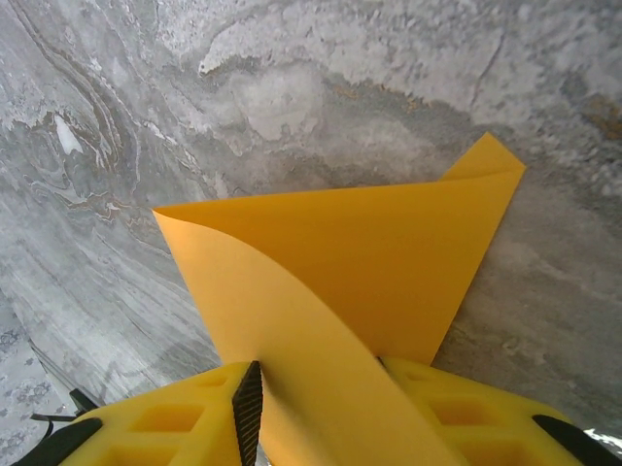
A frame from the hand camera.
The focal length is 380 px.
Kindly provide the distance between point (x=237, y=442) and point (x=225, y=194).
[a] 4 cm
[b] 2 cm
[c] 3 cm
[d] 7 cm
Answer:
[d]
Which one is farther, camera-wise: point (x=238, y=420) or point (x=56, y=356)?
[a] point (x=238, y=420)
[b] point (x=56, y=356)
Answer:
[b]
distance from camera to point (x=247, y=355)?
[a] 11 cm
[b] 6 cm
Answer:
[a]
